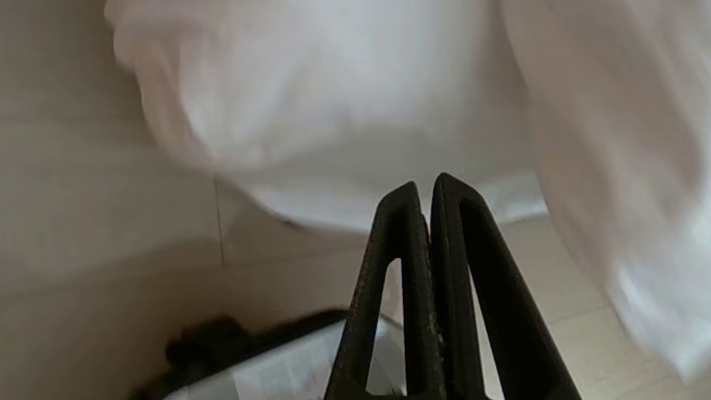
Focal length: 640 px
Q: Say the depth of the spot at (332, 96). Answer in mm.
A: roughly 312 mm
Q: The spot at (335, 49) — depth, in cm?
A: roughly 30.3 cm
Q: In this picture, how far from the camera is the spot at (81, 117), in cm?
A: roughly 74.7 cm
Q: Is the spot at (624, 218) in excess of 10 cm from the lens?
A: yep
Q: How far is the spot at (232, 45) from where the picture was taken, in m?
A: roughly 0.304 m
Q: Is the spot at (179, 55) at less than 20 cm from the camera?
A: nope
